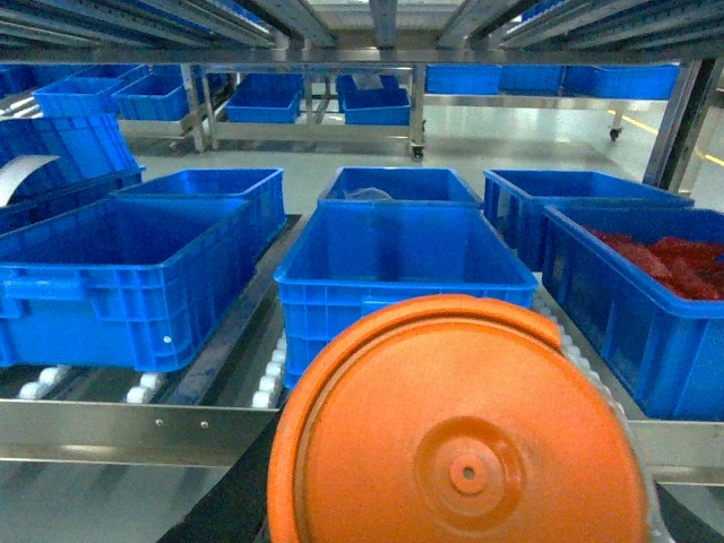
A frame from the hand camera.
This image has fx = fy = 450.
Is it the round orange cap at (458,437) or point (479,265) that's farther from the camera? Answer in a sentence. I think point (479,265).
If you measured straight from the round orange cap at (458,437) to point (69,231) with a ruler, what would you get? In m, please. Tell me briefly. Roughly 0.962 meters in a straight line.
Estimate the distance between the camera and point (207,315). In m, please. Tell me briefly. 0.726 meters, roughly.
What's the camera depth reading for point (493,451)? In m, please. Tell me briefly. Somewhere near 0.076 meters.
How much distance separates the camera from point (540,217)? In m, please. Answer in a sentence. It's 0.960 meters away.
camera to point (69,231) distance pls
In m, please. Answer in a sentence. The depth is 0.839 meters.
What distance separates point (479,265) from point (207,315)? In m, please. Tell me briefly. Estimated: 0.481 meters.
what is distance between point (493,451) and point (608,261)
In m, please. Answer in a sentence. It's about 0.669 meters.
